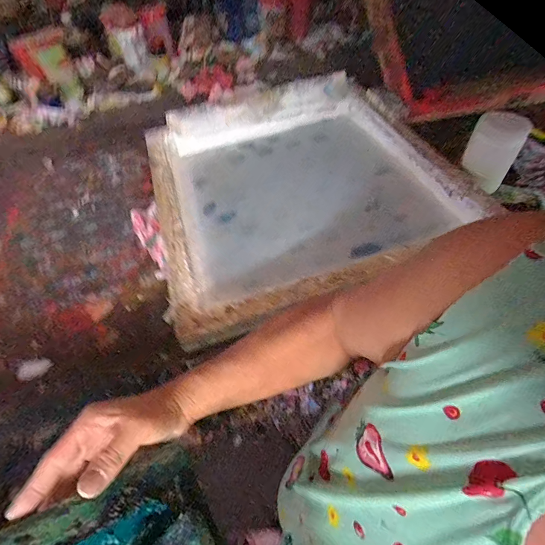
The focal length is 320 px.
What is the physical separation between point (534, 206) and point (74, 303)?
1024 millimetres

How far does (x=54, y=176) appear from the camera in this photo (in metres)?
0.905

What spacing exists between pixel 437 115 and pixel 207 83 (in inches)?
28.14

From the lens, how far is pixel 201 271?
0.629 meters

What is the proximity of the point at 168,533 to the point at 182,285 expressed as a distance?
366 millimetres

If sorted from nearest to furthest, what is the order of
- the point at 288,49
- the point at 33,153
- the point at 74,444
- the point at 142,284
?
the point at 74,444, the point at 142,284, the point at 33,153, the point at 288,49

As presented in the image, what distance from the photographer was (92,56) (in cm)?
114.6

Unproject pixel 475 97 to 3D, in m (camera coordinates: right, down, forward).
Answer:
(0.512, -0.441, 0.806)

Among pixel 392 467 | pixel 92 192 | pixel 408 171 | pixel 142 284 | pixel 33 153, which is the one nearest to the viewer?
pixel 392 467

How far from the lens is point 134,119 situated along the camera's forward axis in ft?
3.312

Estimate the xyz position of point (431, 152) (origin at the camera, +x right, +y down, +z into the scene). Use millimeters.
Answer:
(369, -280, 745)

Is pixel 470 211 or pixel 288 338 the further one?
pixel 470 211

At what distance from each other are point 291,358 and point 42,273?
0.633 metres

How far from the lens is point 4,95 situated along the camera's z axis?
1101 mm

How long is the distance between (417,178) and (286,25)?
2.438 feet

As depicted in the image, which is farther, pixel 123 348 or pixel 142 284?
pixel 142 284

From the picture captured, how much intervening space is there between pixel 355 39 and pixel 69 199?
95.9 centimetres

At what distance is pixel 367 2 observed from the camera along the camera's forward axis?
2.826ft

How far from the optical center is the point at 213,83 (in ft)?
3.395

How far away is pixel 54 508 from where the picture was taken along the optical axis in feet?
0.942

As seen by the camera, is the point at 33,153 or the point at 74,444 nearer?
the point at 74,444

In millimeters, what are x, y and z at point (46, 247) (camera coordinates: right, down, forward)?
(-531, -58, 752)

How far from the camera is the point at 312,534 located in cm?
34.2
